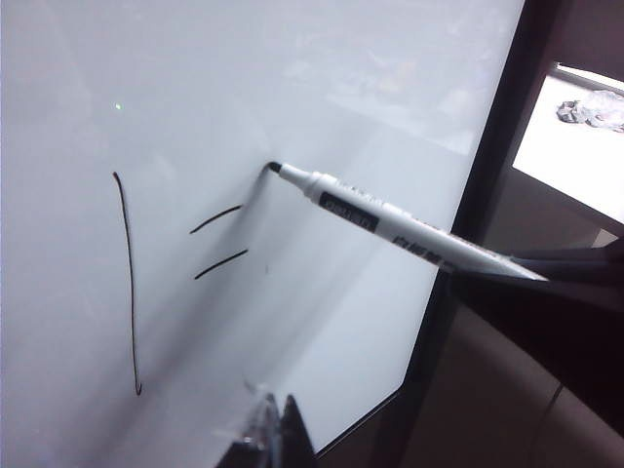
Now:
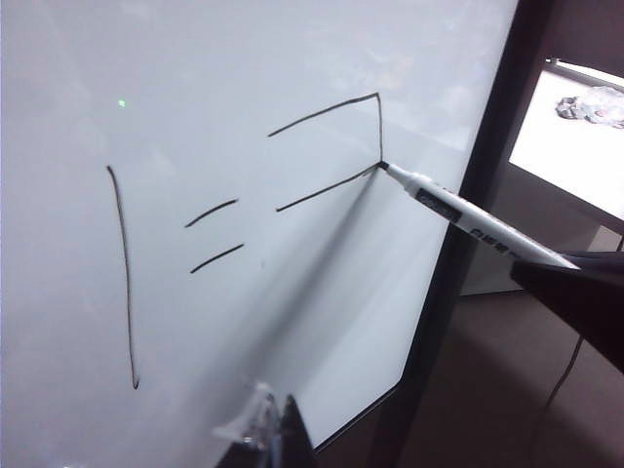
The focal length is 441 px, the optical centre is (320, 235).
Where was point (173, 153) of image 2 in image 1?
[177, 158]
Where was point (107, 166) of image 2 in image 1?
[113, 172]
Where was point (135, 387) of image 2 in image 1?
[137, 393]
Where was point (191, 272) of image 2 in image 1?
[195, 278]
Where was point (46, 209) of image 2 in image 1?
[50, 214]
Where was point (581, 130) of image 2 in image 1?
[582, 134]
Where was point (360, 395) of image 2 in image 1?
[362, 400]
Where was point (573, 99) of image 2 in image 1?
[574, 103]
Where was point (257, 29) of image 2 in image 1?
[262, 35]
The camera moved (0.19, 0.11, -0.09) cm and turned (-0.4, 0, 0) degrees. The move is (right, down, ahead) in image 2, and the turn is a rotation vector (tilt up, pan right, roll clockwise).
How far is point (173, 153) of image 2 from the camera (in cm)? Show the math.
Same point in image 1: (177, 158)
Lens distortion: small
With the camera's turn undone = (177, 158) rotated by (0.4, 0, 0) degrees = (177, 155)
Disparity in x = 177 − 173 = 4 px, too small to triangulate
Estimated depth ≈ 18.0 cm
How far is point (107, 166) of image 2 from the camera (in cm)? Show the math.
Same point in image 1: (113, 172)
Lens distortion: small
With the camera's turn undone = (113, 172) rotated by (0.4, 0, 0) degrees = (113, 169)
Disparity in x = 113 − 107 = 6 px, too small to triangulate
Estimated depth ≈ 16.6 cm
